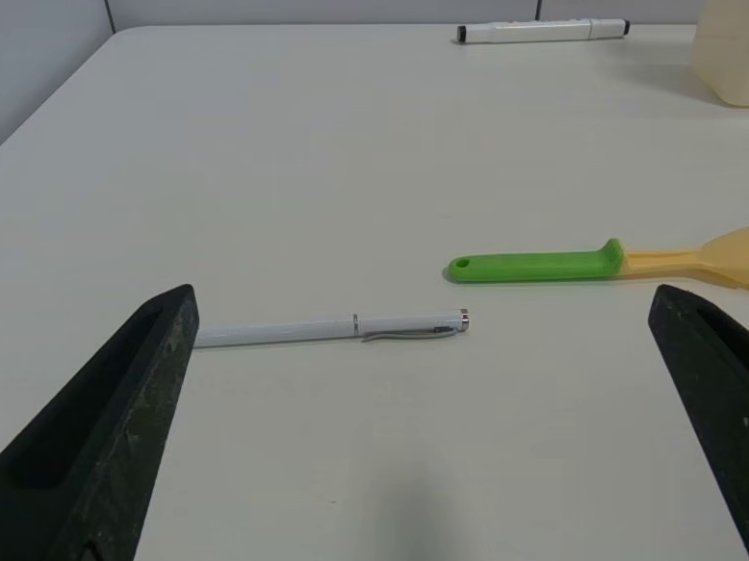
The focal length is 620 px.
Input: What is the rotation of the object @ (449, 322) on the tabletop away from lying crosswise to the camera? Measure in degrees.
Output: 3
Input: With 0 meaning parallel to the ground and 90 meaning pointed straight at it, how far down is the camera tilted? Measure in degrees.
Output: 38
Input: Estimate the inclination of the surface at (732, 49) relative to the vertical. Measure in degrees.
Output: 1
